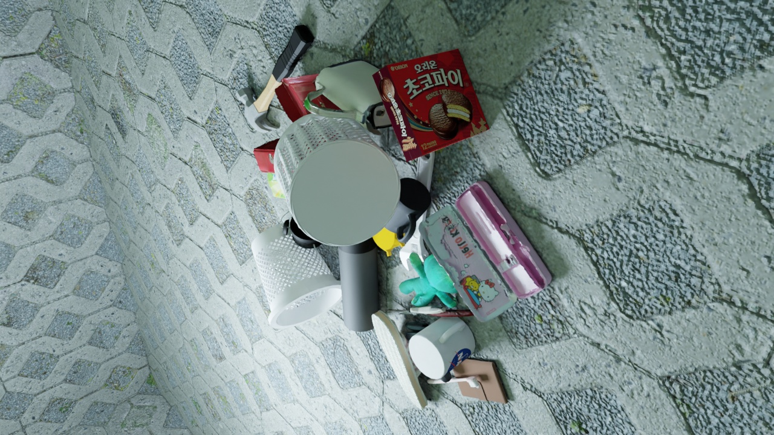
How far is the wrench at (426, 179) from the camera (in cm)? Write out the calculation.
Opposite edges: (419, 157), (410, 269)
Actual span parallel to the image plane ≈ 21.0 cm
Apparent span = √((419 - 410)² + (269 - 157)²) = 112 px
Focal length ≈ 550 px
Distance = focal length × actual span / apparent span = 550 × 21.0 / 112 = 103.1 cm
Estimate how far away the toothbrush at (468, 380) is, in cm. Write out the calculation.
Opposite edges: (427, 379), (480, 384)
Actual span parallel to the image plane ≈ 10.7 cm
Apparent span = √((480 - 427)² + (384 - 379)²) = 53 px
Distance = focal length × actual span / apparent span = 550 × 10.7 / 53 = 111.0 cm
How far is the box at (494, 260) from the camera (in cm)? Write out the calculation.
Opposite edges: (462, 193), (532, 296)
Actual span parallel to the image plane ≈ 20.5 cm
Apparent span = √((532 - 462)² + (296 - 193)²) = 125 px
Distance = focal length × actual span / apparent span = 550 × 20.5 / 125 = 90.2 cm
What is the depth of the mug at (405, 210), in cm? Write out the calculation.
Opposite edges: (419, 181), (400, 241)
Actual span parallel to the image plane ≈ 11.2 cm
Apparent span = √((419 - 400)² + (241 - 181)²) = 63 px
Distance = focal length × actual span / apparent span = 550 × 11.2 / 63 = 97.8 cm
